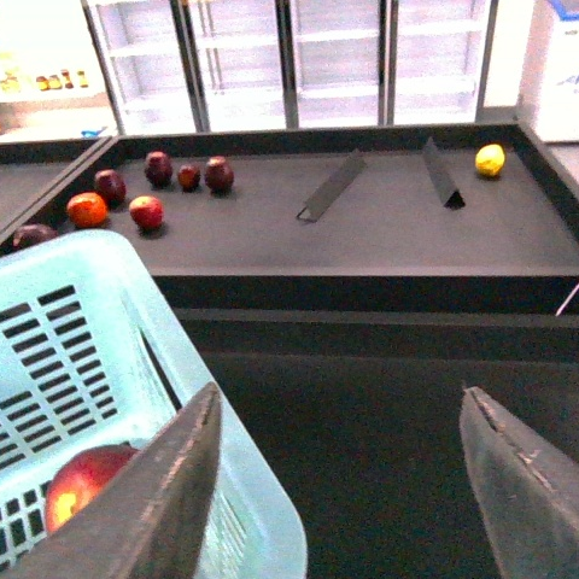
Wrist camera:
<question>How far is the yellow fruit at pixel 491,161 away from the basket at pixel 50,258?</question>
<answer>107.1cm</answer>
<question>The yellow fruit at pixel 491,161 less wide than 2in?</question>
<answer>no</answer>
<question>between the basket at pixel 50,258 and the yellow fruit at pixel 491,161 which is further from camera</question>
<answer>the yellow fruit</answer>
